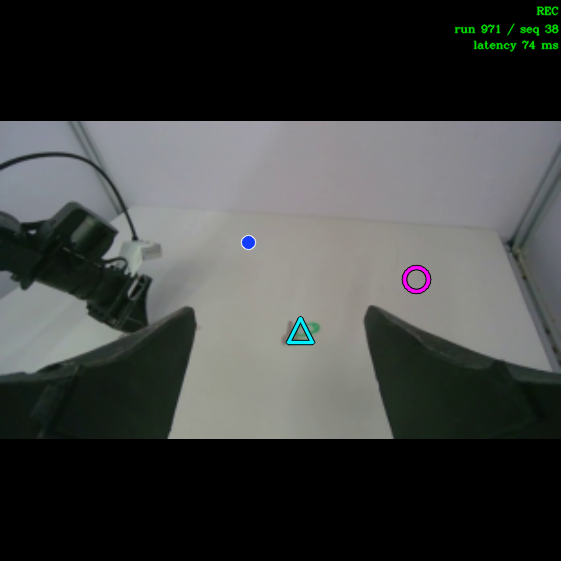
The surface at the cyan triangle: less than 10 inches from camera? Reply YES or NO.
NO

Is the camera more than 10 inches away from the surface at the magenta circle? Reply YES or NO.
YES

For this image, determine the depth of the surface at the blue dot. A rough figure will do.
29 inches

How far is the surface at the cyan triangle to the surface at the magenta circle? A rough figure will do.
10 inches

